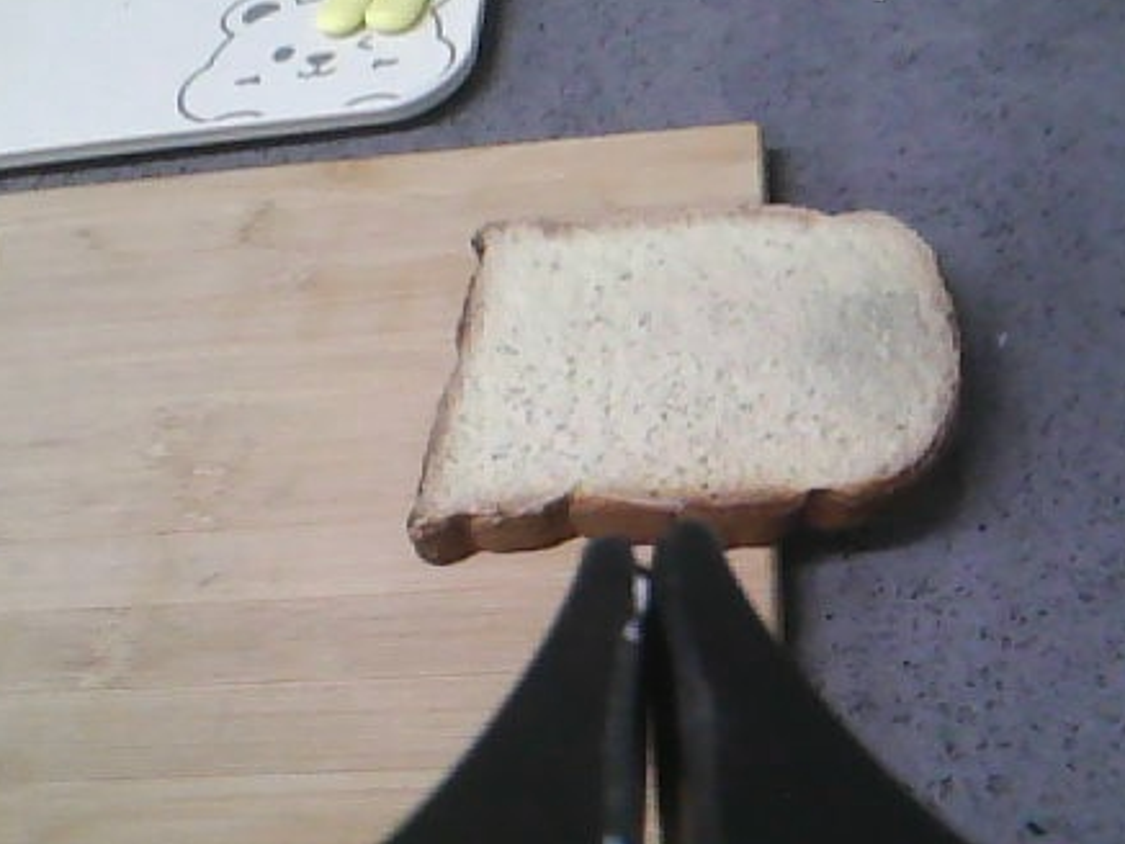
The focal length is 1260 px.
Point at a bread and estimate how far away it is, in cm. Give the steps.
Location: (745, 369)
Edge pixels: (443, 394), (959, 363)
Size in the image = sqrt((959 - 443)**2 + (394 - 363)**2) = 517 px
Actual size ~ 13.5 cm
Depth = focal length * actual size / size in the image = 1260 * 13.5 / 517 = 32.9 cm
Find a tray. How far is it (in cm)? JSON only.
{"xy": [135, 16], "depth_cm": 56.0}
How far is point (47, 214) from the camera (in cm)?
45.0
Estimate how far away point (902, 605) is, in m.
0.313
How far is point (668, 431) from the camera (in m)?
0.321
